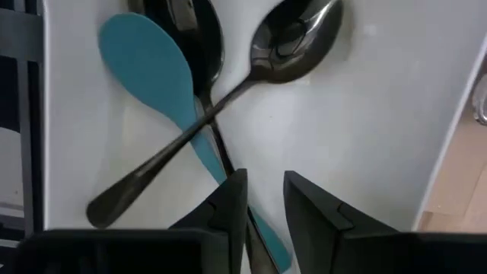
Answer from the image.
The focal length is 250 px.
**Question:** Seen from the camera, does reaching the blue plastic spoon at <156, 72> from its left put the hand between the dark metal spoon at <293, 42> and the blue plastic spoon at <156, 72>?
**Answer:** no

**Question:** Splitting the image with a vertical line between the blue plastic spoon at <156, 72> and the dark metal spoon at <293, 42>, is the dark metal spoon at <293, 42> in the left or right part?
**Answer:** right

